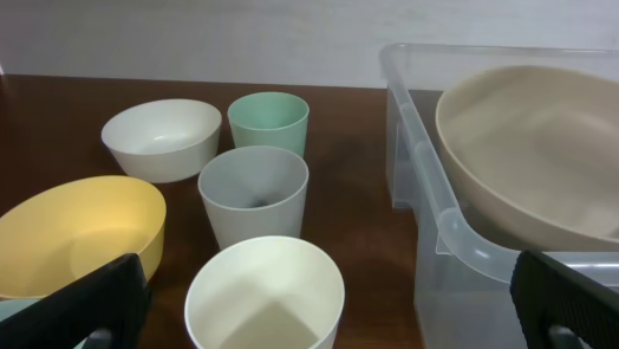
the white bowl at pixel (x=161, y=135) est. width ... 0.112m
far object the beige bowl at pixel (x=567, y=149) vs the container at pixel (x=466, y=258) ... the beige bowl
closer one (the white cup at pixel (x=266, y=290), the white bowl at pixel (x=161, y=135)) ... the white cup
